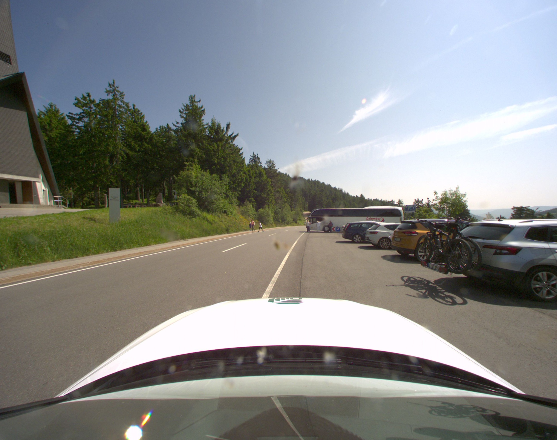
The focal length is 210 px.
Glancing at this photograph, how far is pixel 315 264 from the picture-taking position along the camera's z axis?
716 centimetres

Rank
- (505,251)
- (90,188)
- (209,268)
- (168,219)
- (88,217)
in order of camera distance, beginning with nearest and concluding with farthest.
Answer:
(505,251)
(209,268)
(88,217)
(168,219)
(90,188)

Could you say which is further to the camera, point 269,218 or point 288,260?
point 269,218

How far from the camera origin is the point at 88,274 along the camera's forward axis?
6.29 meters

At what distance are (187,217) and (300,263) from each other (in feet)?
60.7

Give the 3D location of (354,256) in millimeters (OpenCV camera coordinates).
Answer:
(3088, 1585, 8883)

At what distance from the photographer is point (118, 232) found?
1209cm

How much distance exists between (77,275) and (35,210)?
64.6 ft

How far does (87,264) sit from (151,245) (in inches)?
260

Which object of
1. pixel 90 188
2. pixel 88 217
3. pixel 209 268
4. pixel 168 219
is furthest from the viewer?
pixel 90 188

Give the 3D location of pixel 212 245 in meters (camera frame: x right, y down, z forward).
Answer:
(-4.65, 1.72, 13.86)

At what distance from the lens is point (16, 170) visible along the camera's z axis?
2088cm

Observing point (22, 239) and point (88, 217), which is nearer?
point (22, 239)

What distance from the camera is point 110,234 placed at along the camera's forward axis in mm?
11525

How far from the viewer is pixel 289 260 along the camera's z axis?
7830mm

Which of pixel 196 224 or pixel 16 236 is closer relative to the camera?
pixel 16 236

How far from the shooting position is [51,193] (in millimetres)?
29991

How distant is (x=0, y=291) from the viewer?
4.91 m

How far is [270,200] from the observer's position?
57199 mm

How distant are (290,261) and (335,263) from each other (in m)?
1.66

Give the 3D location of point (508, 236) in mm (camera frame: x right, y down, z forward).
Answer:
(4635, 351, 4262)

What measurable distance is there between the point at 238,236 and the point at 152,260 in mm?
13376

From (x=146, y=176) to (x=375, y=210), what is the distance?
4267 cm
